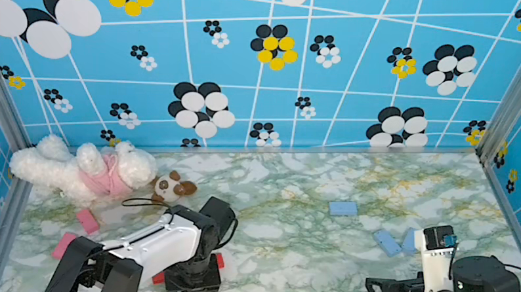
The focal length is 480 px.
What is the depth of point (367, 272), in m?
1.01
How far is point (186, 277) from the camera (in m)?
0.84
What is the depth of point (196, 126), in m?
1.22
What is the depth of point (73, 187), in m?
1.06
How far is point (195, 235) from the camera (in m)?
0.70
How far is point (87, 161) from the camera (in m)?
1.00
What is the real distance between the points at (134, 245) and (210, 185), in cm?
56.9
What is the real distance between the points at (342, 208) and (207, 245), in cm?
46.0
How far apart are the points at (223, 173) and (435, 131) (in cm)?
55.3
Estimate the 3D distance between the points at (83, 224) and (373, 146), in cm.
75.4
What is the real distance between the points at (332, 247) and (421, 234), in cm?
38.3
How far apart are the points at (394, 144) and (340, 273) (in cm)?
44.0
